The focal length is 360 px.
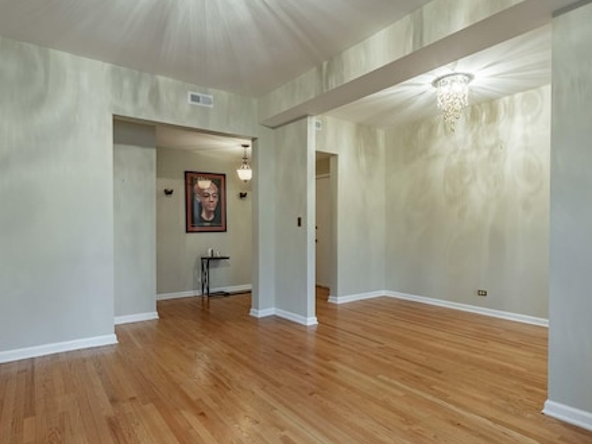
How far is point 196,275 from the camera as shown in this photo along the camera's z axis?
6.71m

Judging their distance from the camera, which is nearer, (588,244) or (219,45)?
(588,244)

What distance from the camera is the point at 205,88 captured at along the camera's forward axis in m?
4.56

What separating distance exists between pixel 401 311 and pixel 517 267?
1632mm

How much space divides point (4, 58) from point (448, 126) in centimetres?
536

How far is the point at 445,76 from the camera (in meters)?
3.95

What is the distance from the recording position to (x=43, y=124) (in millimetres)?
3566

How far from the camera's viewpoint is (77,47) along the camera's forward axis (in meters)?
3.56

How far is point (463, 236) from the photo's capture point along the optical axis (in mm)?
5242

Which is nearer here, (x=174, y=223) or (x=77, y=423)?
(x=77, y=423)

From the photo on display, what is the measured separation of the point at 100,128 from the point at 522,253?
5.23 metres

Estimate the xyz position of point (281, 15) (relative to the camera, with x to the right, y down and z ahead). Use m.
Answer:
(-0.12, -1.66, 2.95)

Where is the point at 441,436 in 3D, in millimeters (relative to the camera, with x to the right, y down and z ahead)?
(860, 1265, 2069)

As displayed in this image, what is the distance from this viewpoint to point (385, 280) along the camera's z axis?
637 cm

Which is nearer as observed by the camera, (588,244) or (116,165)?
(588,244)

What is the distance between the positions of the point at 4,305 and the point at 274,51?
346 centimetres

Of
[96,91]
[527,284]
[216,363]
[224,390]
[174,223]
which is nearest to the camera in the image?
[224,390]

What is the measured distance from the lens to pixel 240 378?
9.57 feet

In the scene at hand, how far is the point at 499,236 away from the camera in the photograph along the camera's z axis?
4835 mm

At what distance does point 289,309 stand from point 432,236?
8.38 feet

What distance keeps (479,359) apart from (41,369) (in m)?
3.92

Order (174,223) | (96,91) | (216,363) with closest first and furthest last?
(216,363)
(96,91)
(174,223)

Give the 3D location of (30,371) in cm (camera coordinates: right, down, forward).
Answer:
(-226, 128, 311)
